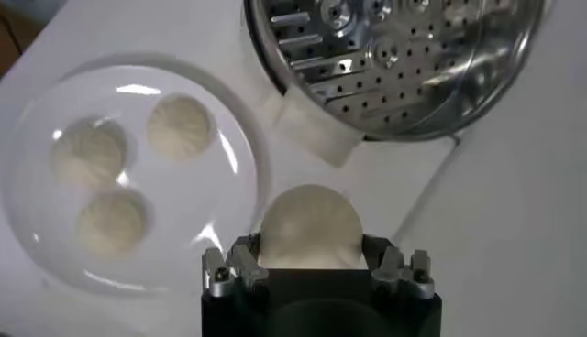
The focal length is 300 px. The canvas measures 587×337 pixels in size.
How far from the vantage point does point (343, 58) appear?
0.348 metres

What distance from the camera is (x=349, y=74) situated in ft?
1.158

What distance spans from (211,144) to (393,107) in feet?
0.869

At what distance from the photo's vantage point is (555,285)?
0.467 meters

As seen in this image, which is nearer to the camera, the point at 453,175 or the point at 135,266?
the point at 135,266

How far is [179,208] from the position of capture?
0.461m

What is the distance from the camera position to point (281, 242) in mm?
214

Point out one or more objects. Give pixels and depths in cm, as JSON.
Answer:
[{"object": "plate", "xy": [243, 179], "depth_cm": 47.0}]

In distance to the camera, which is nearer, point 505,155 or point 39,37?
point 39,37

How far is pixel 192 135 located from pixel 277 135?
0.131m

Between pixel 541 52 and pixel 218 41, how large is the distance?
589mm

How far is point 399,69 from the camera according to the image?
366mm

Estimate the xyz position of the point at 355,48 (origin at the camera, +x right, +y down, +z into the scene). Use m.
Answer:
(0.068, -0.141, 0.350)

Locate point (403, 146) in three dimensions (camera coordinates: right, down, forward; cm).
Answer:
(19.5, -4.4, 55.0)

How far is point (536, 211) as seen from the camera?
48.3cm

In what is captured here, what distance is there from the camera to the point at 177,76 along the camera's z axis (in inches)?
16.20

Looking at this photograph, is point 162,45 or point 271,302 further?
point 162,45

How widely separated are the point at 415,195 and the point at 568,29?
0.412 meters
